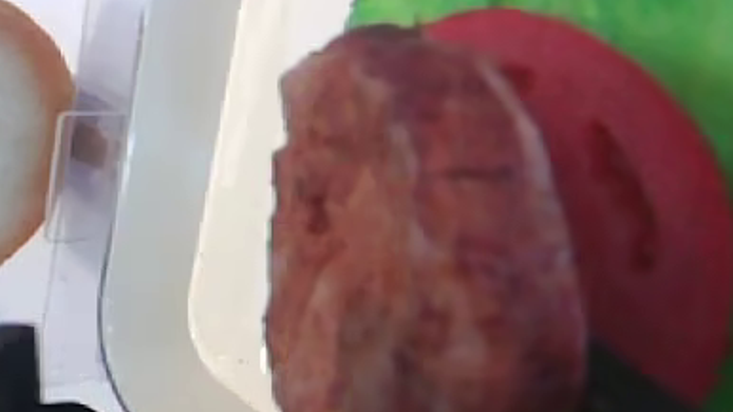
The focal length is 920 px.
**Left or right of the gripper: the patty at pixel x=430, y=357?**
I'm going with right.

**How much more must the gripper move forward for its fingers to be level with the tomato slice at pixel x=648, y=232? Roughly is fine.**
Approx. 2 cm.

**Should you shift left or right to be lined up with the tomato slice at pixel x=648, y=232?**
Right.

